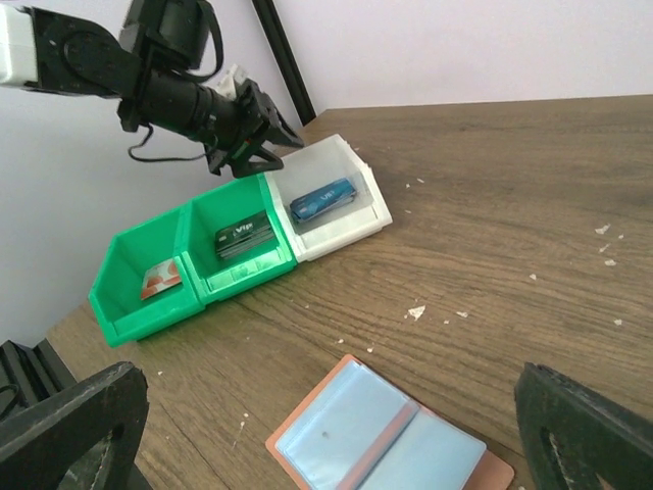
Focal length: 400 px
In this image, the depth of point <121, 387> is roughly 85 mm.
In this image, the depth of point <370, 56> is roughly 754 mm.
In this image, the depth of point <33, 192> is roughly 605 mm.
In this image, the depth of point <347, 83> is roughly 835 mm.
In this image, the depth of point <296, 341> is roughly 406 mm.
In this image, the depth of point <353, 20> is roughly 724 mm.
